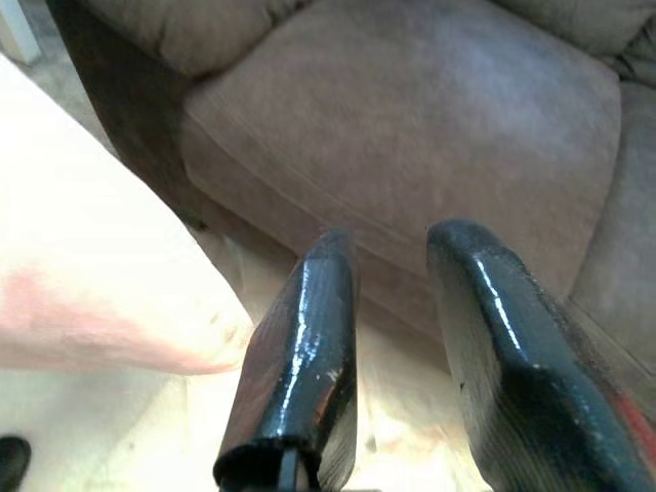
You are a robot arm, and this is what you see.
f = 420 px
What's the distance from my viewpoint to the surface at x=386, y=458? Report lengths in millimetres. A rough figure will do. Just the number.
715
Looking at this photo, is the surface at x=598, y=166 farther from the camera than the surface at x=352, y=426? Yes or no?
Yes
In this picture, how far from the camera is the surface at x=252, y=274? Report lengths in millimetres. A rough figure will do. Just the number.
839
Give the depth of the surface at x=340, y=211 relative to the camera. Report lengths in millimetres. A rough figure will do. Just the number.
495
Of the surface at x=511, y=80 and the surface at x=300, y=269, is the latter farther from the camera? Yes or no?
No
Can you estimate how far the surface at x=340, y=211 is from the surface at x=598, y=166? Report lengths in millimetres. A rough figure will do. Just the number.
351
